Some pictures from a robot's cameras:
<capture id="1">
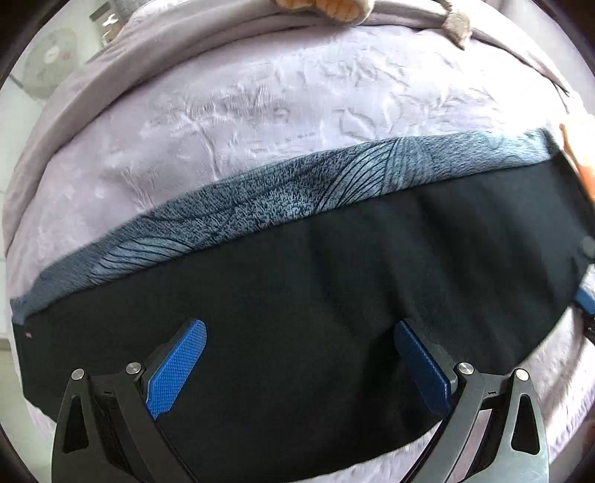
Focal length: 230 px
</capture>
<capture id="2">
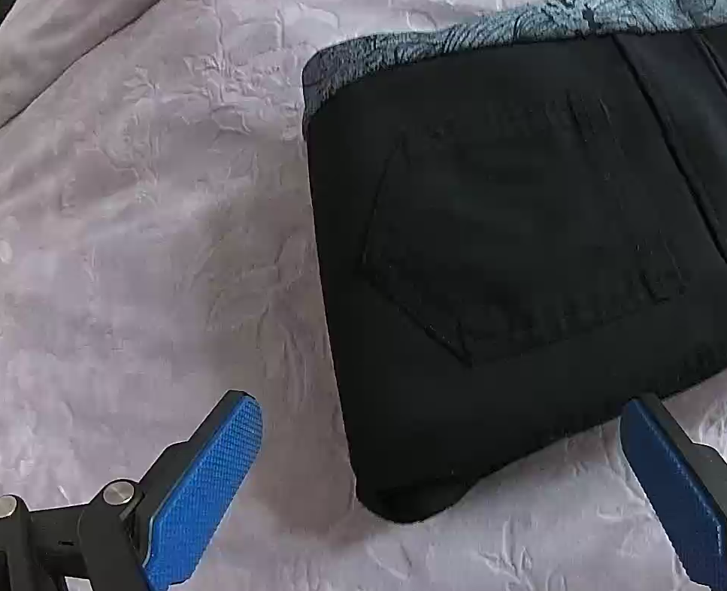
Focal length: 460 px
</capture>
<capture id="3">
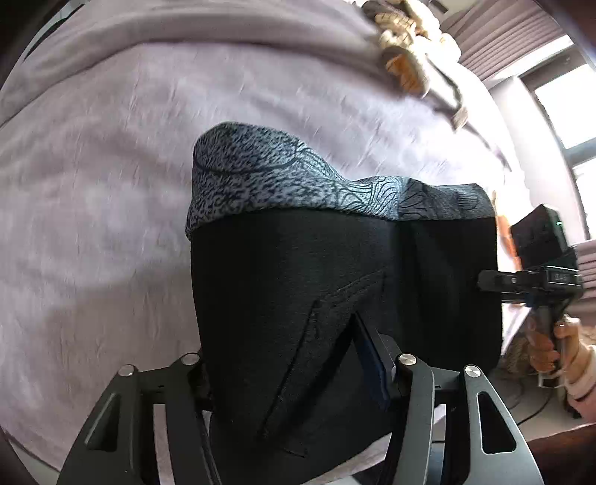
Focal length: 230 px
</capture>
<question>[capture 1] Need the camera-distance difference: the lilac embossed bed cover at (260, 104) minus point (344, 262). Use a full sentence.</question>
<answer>The depth gap between point (344, 262) and the farther lilac embossed bed cover at (260, 104) is 30 millimetres.</answer>
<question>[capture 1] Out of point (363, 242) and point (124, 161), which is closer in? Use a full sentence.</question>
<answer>Looking at point (363, 242) and point (124, 161), the camera sits closer to point (363, 242).</answer>
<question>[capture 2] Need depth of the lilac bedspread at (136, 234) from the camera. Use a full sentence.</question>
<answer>Looking through the camera, the lilac bedspread at (136, 234) is about 297 millimetres away.</answer>
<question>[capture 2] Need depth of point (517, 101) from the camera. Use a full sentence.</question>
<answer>Point (517, 101) sits 176 millimetres from the camera.</answer>
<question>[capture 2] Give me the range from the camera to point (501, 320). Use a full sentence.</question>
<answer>The distance from the camera to point (501, 320) is 164 millimetres.</answer>
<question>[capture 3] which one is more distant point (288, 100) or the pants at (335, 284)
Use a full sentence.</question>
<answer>Of point (288, 100) and the pants at (335, 284), the more remote from the camera is point (288, 100).</answer>
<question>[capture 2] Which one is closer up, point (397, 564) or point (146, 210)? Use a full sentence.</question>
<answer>Weighing point (397, 564) against point (146, 210) for camera distance, the nearer is point (397, 564).</answer>
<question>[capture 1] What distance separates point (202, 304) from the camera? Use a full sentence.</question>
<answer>Point (202, 304) is at a depth of 128 millimetres.</answer>
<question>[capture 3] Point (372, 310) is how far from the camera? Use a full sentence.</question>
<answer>Along the camera's viewing axis, point (372, 310) is 132 millimetres out.</answer>
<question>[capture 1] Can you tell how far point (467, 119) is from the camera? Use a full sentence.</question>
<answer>Along the camera's viewing axis, point (467, 119) is 140 millimetres out.</answer>
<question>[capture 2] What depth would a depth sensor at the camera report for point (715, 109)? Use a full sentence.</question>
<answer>The camera is separated from point (715, 109) by 160 millimetres.</answer>
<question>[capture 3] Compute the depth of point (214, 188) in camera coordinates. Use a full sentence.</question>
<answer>Point (214, 188) appears at a camera distance of 100 millimetres.</answer>
